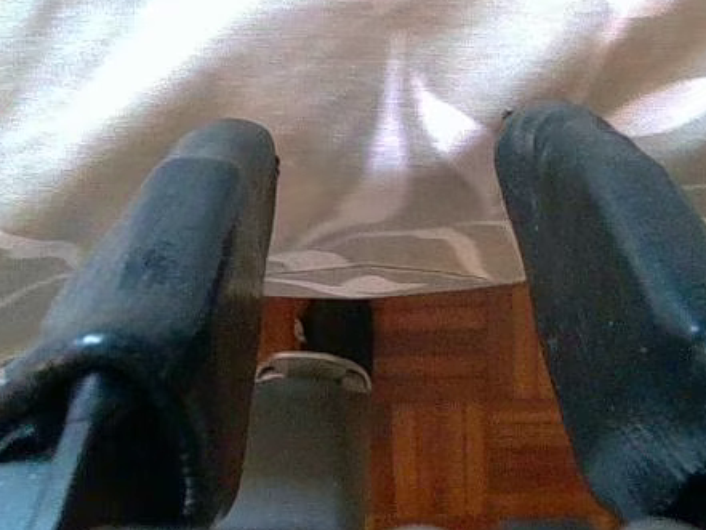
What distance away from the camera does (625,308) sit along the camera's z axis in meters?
0.061

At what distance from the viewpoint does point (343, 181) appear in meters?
0.125

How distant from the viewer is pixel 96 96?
0.349 ft

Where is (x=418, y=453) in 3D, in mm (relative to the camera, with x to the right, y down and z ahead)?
(77, 222, 770)

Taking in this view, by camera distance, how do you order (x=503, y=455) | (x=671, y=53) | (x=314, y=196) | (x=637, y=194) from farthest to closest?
(x=503, y=455), (x=314, y=196), (x=671, y=53), (x=637, y=194)

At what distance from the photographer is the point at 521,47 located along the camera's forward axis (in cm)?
9.9

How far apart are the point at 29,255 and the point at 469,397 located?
672 millimetres

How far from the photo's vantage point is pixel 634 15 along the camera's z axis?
0.311 ft

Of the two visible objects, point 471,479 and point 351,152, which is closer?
point 351,152

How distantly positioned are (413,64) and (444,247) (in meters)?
0.056

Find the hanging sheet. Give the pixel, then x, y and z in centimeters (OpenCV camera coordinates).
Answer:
(354, 4), at (0.0, -4.0, 9.7)

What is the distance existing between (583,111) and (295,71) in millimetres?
47

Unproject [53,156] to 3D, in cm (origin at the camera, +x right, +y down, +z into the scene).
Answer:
(-5.1, -1.9, 11.2)

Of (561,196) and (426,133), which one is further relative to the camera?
(426,133)

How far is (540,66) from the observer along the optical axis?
0.330 feet

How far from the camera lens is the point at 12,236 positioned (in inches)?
4.94

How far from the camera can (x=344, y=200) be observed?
0.130 m

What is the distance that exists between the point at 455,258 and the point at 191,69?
0.079 meters
